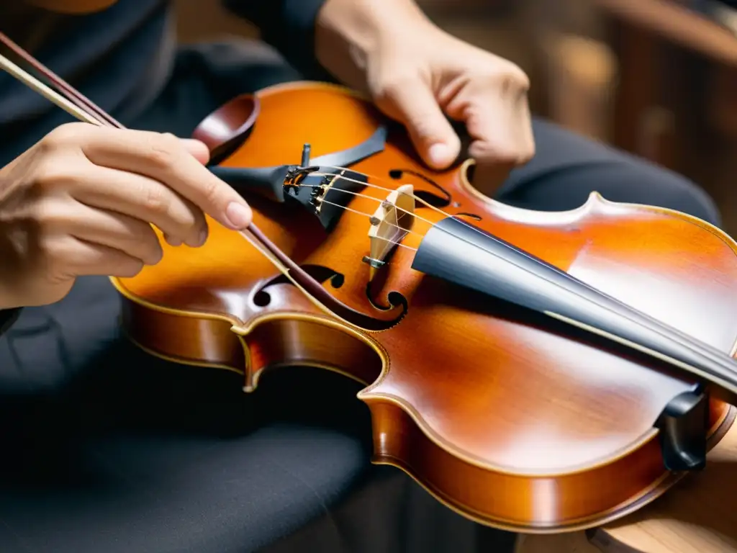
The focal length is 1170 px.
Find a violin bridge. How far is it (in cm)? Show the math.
Position in the image: (390, 225)
Endpoints: (368, 277), (409, 184)
Size in pixels = sqrt((409 - 368)^2 + (277 - 184)^2) = 102 px
Real size: about 4.8 cm
Depth = focal length * real size / size in pixels = 1170 * 4.8 / 102 = 55.1 cm
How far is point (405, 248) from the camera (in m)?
0.560
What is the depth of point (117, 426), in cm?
56.0
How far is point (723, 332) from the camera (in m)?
0.500
